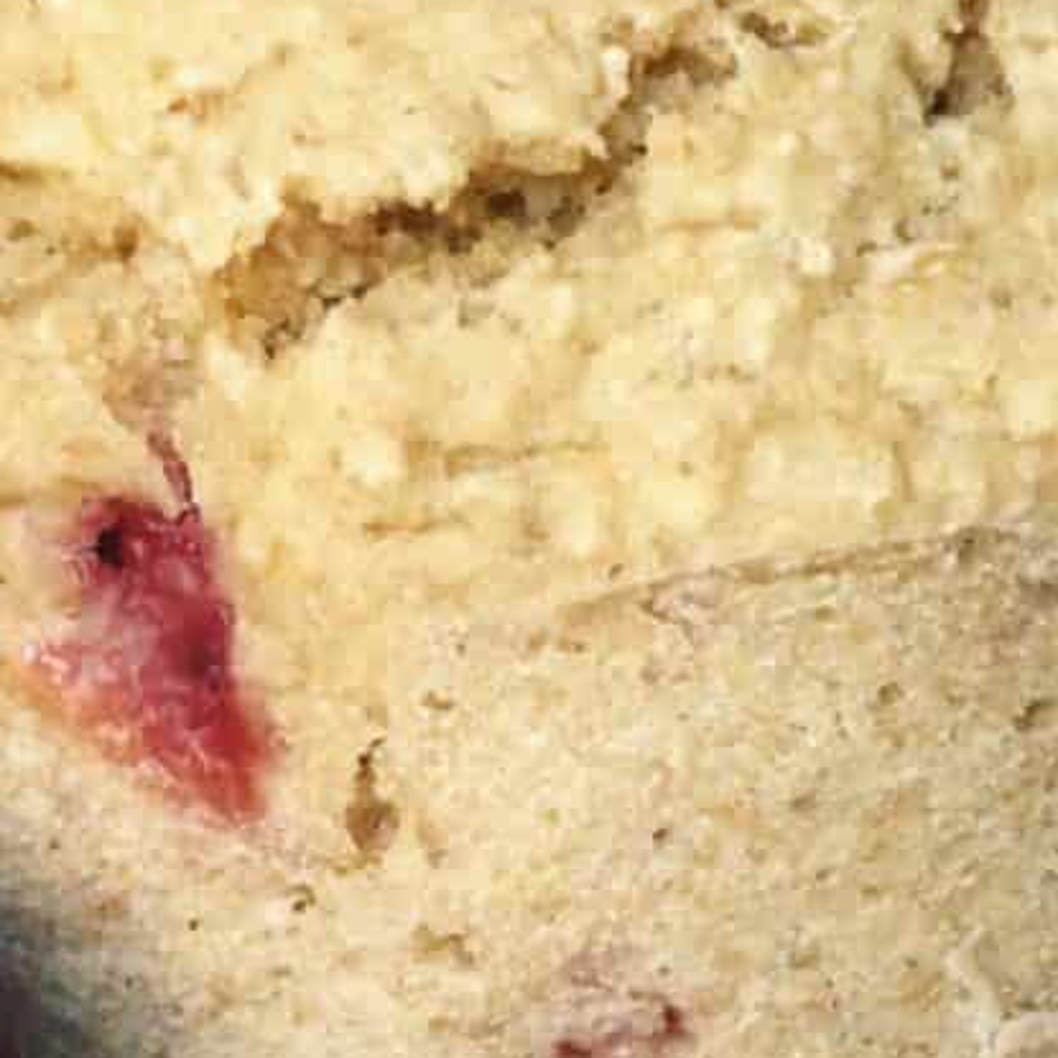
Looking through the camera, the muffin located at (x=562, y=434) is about 18 centimeters away.
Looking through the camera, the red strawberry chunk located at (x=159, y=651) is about 19 centimeters away.
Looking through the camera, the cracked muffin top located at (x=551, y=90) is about 18 centimeters away.
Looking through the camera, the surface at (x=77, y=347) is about 19 centimeters away.
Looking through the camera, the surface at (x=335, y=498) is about 18 centimeters away.
